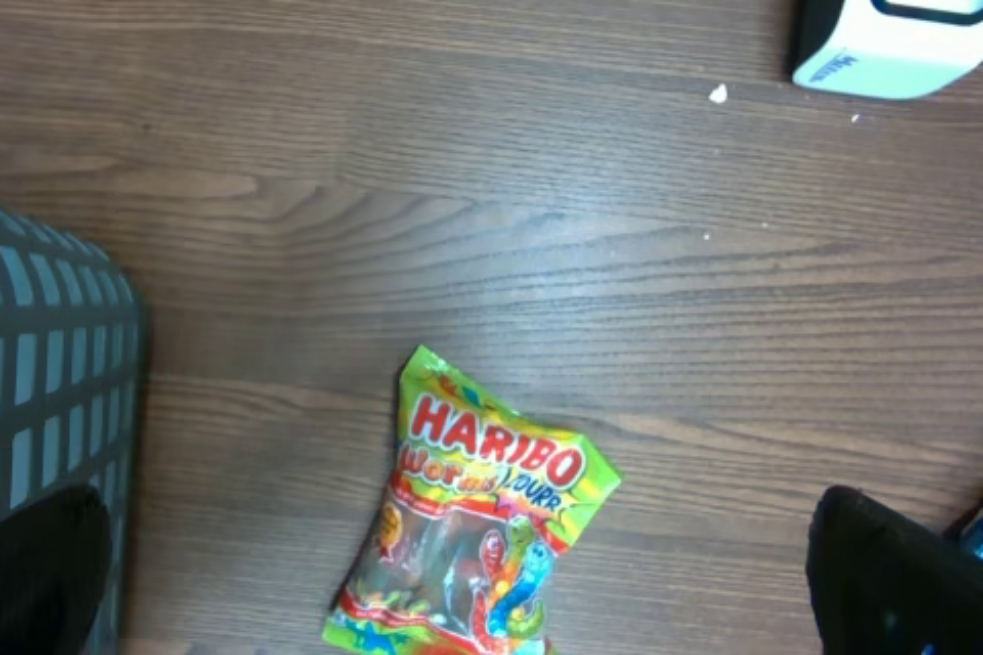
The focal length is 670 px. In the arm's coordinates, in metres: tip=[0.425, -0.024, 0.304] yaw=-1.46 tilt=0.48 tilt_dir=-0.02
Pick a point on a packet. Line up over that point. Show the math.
Packet: pixel (502, 482)
Spot straight below the gripper: (414, 354)
Offset right in the picture ≈ 0.050 m
Offset up in the picture ≈ -0.069 m
Picture right, in the arm's axes = (cos(yaw), sin(yaw)) = (cos(-1.46), sin(-1.46)) = (0.111, -0.994)
Picture up, in the arm's axes = (-sin(yaw), cos(yaw)) = (0.994, 0.111)
Move = offset right × picture right + offset up × picture up = 0.050 × (0.111, -0.994) + (-0.069) × (0.994, 0.111) = (-0.063, -0.057) m
New position = tip + move = (0.425, -0.024) + (-0.063, -0.057) = (0.362, -0.081) m
Length of the move = √((-0.063)² + (-0.057)²) = 0.085 m
Lined up before moving (within 0.02 m)? 0.085 ≥ 0.02, so no
